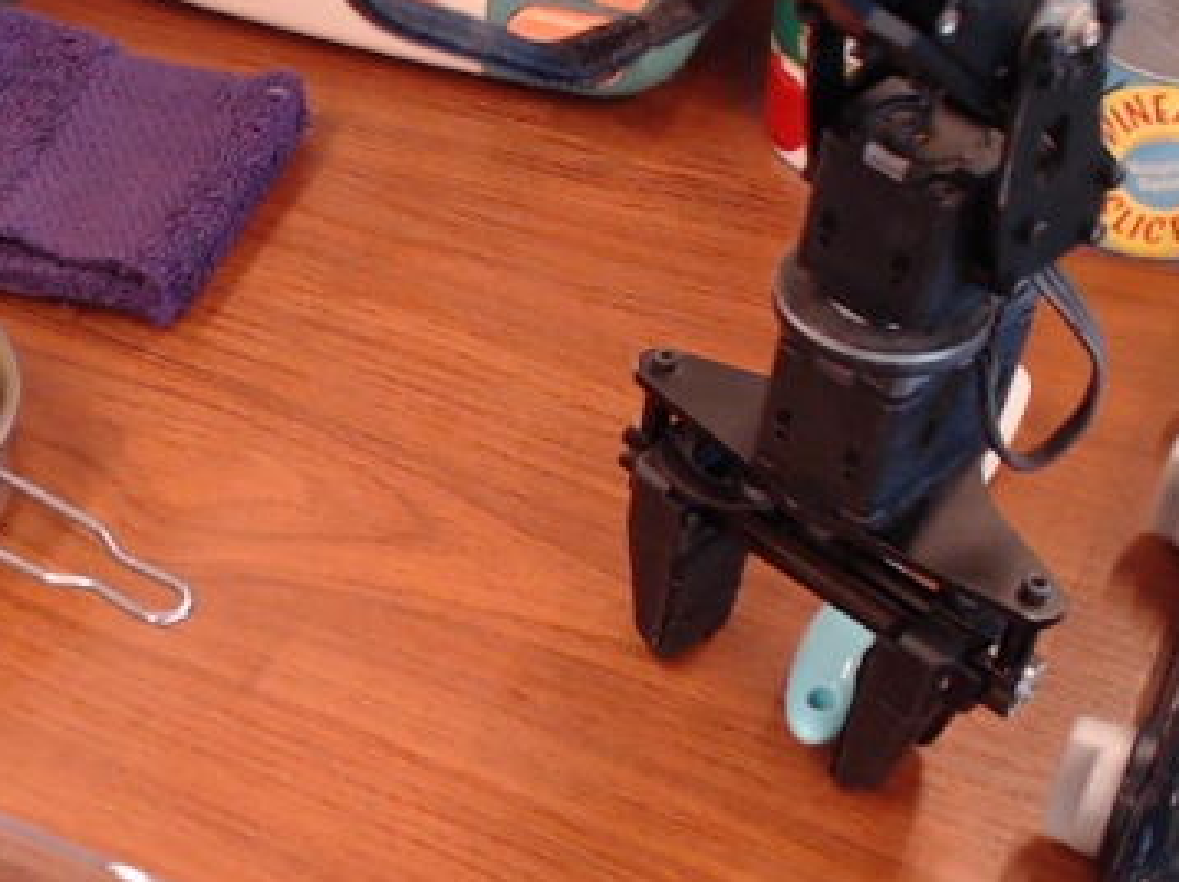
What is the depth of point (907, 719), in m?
0.393
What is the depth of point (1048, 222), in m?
0.343
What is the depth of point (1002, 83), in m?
0.309
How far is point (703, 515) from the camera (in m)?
0.419
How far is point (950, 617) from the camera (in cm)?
38.5
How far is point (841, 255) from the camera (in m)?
0.355
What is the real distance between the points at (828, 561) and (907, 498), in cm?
2.3
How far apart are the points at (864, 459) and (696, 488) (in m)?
0.051
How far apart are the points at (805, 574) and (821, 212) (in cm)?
8.7
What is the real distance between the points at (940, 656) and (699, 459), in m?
0.067
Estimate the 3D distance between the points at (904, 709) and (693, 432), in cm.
7.2
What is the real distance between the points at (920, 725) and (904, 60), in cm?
14.9
